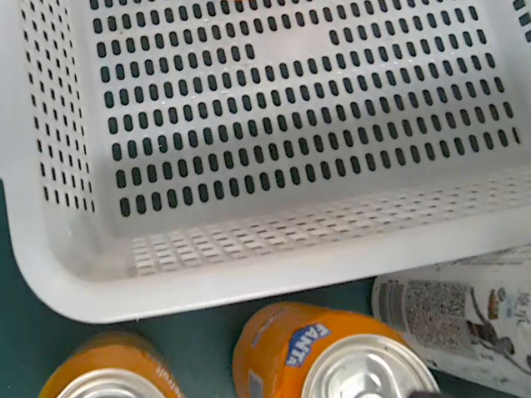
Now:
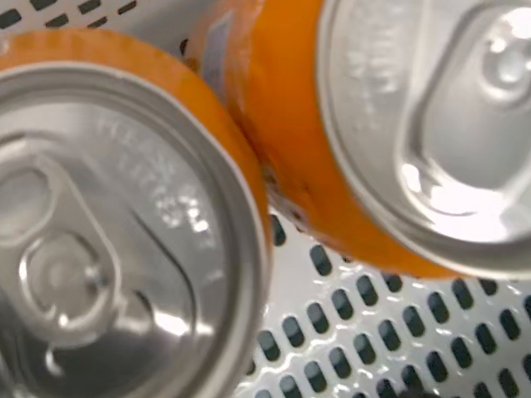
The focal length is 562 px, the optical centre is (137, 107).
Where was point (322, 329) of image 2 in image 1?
[326, 70]
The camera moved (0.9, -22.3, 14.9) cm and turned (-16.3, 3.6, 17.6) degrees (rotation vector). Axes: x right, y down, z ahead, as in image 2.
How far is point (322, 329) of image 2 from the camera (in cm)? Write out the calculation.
Match in image 1: (326, 70)
Lens distortion: small, but non-square pixels can throw off triangulation
Estimated depth ≈ 18.9 cm
